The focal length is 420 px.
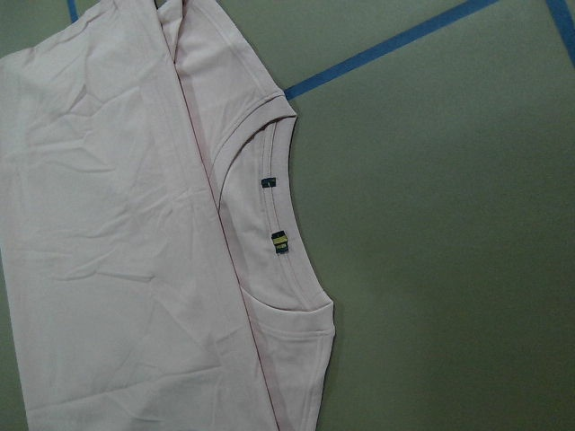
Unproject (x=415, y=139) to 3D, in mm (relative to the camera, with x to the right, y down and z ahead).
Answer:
(92, -54, 303)

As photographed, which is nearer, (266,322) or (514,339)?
(514,339)

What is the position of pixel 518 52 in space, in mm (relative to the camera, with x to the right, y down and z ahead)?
(155, -109, 279)

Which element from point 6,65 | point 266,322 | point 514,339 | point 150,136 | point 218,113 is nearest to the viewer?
point 514,339

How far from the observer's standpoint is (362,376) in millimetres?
310

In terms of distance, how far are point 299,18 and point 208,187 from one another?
161 millimetres

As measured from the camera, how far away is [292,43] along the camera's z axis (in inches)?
13.59

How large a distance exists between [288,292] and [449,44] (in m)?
0.22

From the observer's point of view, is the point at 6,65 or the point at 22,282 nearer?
the point at 22,282

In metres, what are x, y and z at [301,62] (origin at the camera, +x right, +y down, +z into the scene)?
(0.011, -0.125, 0.341)

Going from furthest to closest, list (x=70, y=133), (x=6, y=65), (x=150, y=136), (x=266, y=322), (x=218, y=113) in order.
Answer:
(x=6, y=65)
(x=70, y=133)
(x=150, y=136)
(x=218, y=113)
(x=266, y=322)

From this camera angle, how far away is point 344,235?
1.050 ft

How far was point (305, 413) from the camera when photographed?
325mm

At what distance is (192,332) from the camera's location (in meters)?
0.37

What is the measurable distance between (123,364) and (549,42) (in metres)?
0.43

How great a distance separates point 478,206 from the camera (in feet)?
0.93

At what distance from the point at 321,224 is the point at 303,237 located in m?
0.02

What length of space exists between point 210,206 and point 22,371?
0.965ft

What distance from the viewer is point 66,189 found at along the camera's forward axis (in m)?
0.44

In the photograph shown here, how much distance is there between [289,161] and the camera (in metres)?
0.34

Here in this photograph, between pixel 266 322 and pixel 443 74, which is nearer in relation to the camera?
pixel 443 74

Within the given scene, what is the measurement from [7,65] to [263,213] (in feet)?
1.26

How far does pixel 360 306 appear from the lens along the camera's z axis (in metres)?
0.31
